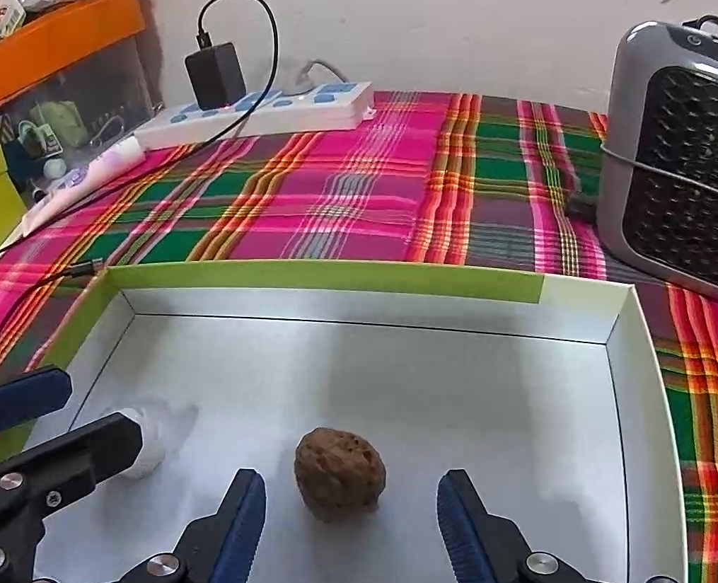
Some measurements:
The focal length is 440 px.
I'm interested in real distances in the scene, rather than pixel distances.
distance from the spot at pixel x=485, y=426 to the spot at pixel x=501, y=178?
19.1 centimetres
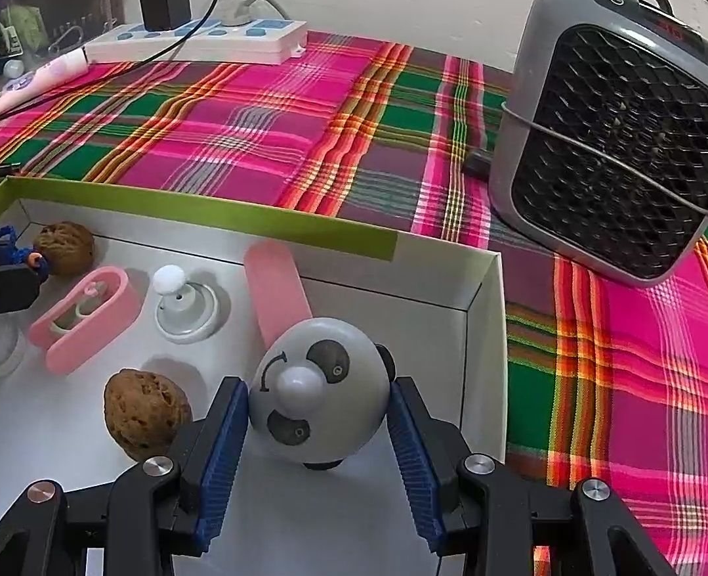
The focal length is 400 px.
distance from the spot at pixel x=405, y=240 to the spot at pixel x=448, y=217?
6.9 centimetres
